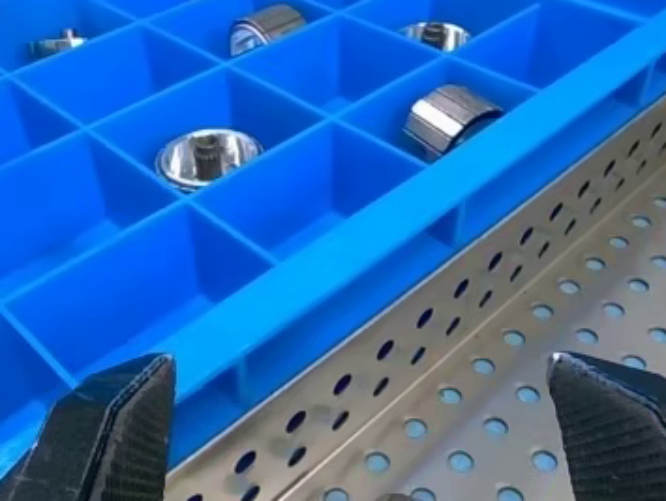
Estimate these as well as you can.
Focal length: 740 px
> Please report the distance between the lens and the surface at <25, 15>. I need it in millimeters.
281
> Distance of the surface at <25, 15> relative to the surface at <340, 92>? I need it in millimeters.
126
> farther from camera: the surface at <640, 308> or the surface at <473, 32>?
surface at <473, 32>
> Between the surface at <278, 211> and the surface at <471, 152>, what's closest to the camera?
surface at <471, 152>
